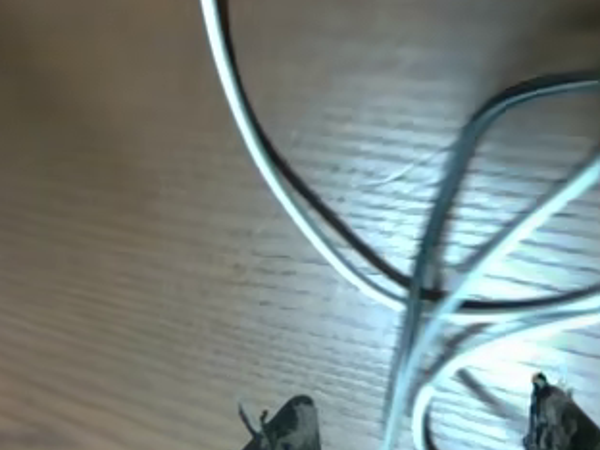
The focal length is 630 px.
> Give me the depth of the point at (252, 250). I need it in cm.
16.2cm
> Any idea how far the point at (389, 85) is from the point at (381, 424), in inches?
3.6in
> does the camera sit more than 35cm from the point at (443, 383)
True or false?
false
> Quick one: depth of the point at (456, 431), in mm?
158mm
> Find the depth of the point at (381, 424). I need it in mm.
168mm
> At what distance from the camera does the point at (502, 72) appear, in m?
0.117m
